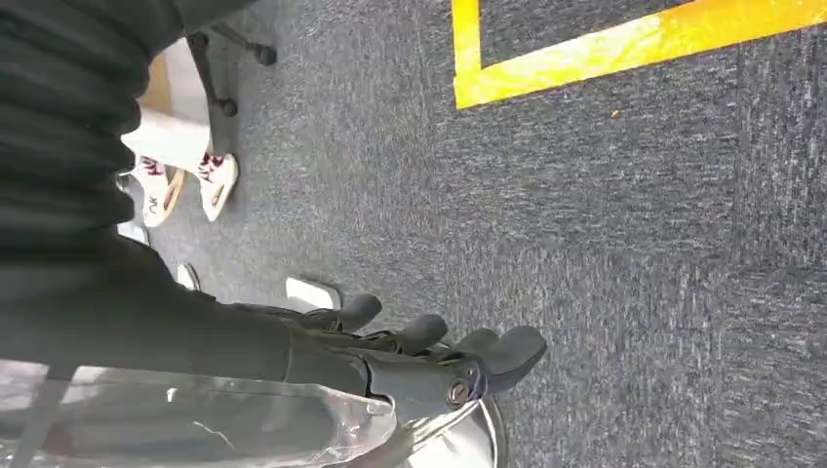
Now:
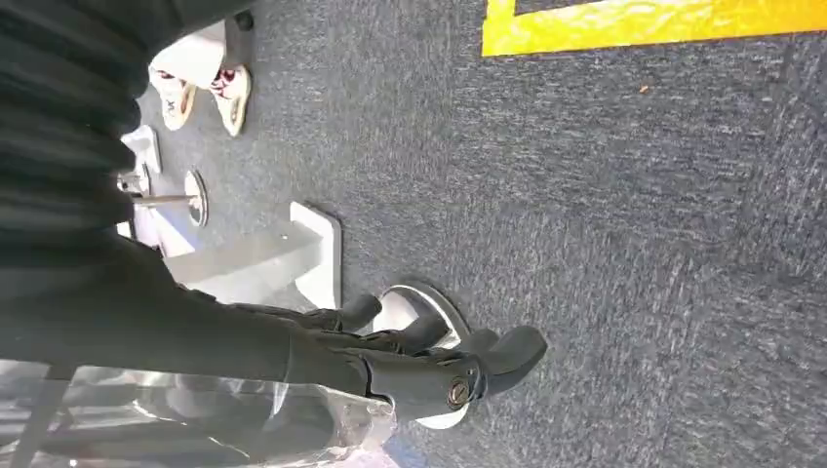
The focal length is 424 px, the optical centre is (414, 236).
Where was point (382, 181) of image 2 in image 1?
[376, 243]
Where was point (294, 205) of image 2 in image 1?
[289, 281]
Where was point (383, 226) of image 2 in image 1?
[382, 288]
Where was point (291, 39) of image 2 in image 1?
[273, 123]
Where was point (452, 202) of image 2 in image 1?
[448, 252]
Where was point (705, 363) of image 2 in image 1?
[737, 374]
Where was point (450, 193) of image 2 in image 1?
[445, 244]
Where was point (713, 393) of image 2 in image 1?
[753, 406]
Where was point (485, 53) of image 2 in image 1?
[459, 106]
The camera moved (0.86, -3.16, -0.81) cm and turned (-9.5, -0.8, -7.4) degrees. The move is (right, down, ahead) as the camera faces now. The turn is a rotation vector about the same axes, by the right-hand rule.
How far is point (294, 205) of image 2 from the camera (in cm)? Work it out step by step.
In image 1: (289, 281)
Lens distortion: small
With the camera's turn undone = (289, 281) rotated by (9.5, 0.8, 7.4) degrees = (295, 195)
Disparity in y = 195 − 205 = -10 px
Pixels from centre = 195 − 236 = -41 px
Depth = (focal length × move down − pixels from centre × move ahead) ÷ disparity = (424 × (-3.16) − (-41) × (-0.81)) ÷ (-10) = (-1339.84 − 33.21) ÷ (-10) = -1373.05 ÷ (-10) = 137.3 cm
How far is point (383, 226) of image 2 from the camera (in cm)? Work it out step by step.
In image 1: (382, 288)
Lens distortion: small
With the camera's turn undone = (382, 288) rotated by (9.5, 0.8, 7.4) degrees = (386, 213)
Disparity in y = 213 − 226 = -13 px
Pixels from centre = 213 − 236 = -23 px
Depth = (focal length × move down − pixels from centre × move ahead) ÷ disparity = (424 × (-3.16) − (-23) × (-0.81)) ÷ (-13) = (-1339.84 − 18.63) ÷ (-13) = -1358.47 ÷ (-13) = 104.5 cm
